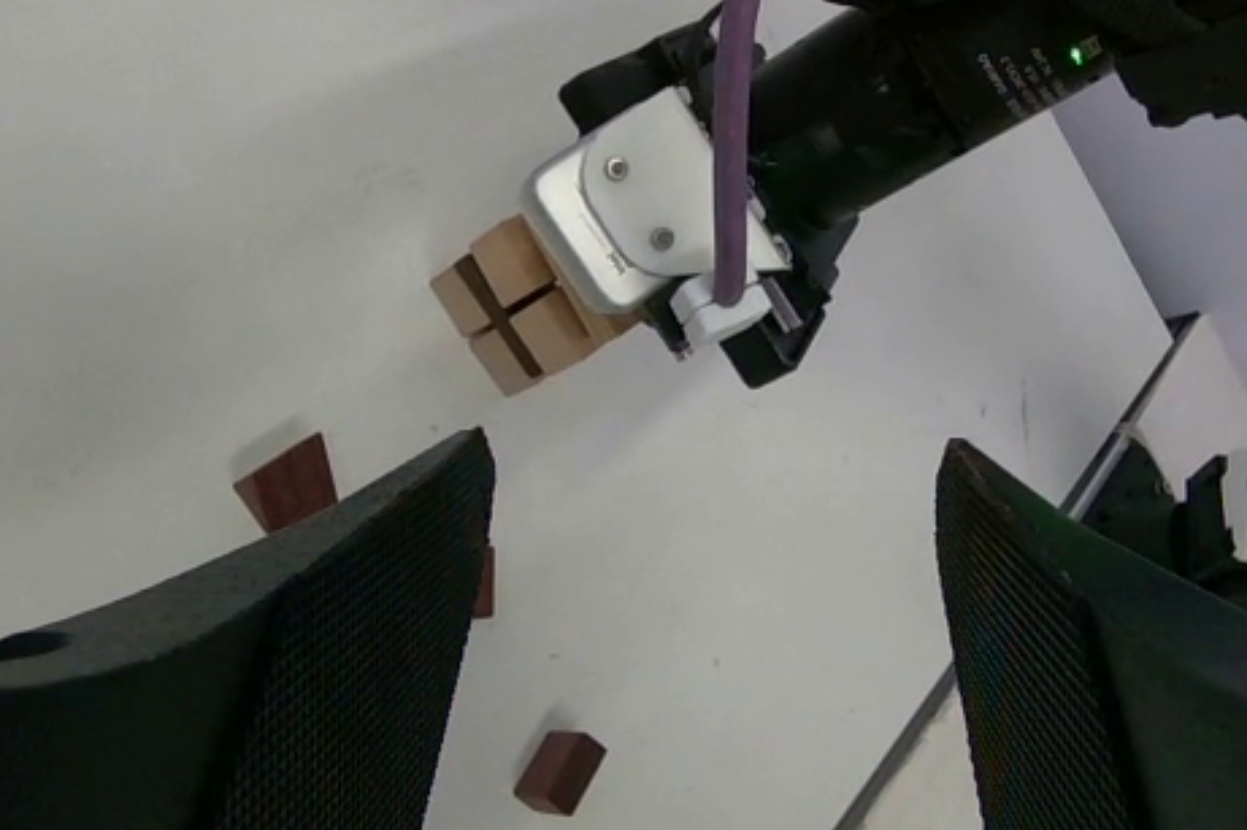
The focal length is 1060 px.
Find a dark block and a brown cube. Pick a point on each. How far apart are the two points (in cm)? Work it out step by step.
Dark block: pixel (293, 487), depth ≈ 39.5 cm
Brown cube: pixel (563, 766), depth ≈ 42.2 cm
Gap across the image ≈ 15.1 cm
Depth gap = 42.2 − 39.5 = 2.7 cm
Straight-line distance = √(gap across the image² + depth gap²) = √(15.1² + 2.7²) = 15.3 cm
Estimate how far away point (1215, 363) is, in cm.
90.6
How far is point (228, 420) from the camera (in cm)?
40.2
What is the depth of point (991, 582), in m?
0.115
